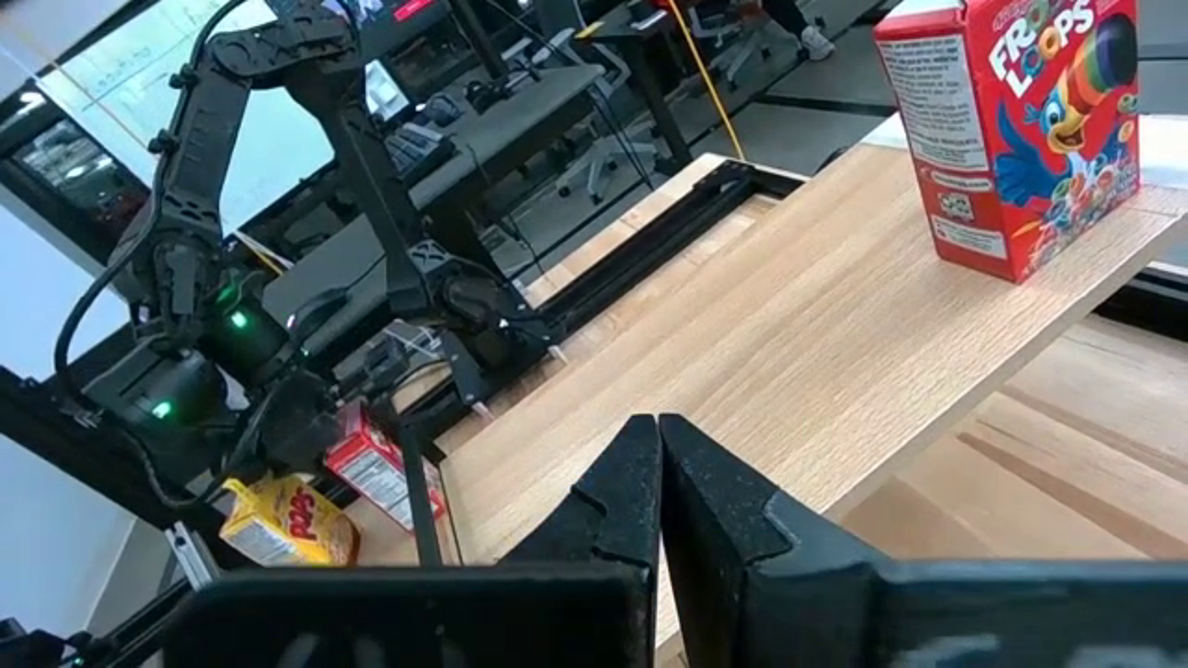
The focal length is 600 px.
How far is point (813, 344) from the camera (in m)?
0.295
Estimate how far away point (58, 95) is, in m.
2.733
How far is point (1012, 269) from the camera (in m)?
0.254
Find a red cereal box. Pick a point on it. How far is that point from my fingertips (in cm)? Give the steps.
Where the fingertips would meet: at (664, 436), depth ≈ 10.9 cm
Red cereal box: at (1012, 71), depth ≈ 21.3 cm
Ahead = object depth − fingertip depth = 21.3 − 10.9 = 10.4 cm
Right of the fingertips ≈ 13.5 cm
Down from the fingertips ≈ -11.3 cm
Straight-line distance = √(ahead² + right² + down²) = √(10.4² + 13.5² + (-11.3)²) = 20.4 cm
